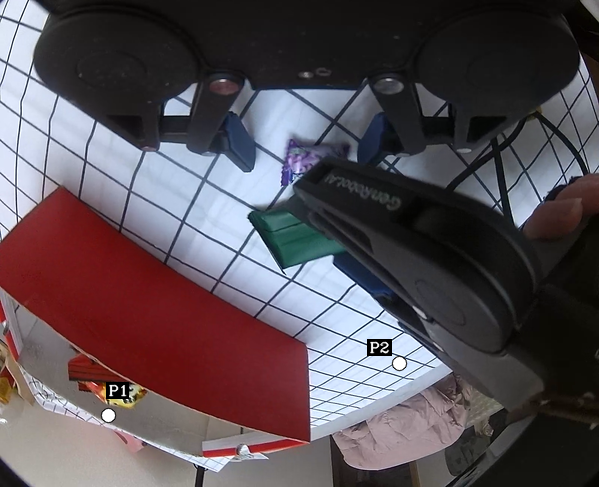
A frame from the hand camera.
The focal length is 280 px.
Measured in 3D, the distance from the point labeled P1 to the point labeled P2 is 0.377 meters.
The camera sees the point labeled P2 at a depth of 0.313 meters.
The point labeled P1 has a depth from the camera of 0.221 meters.
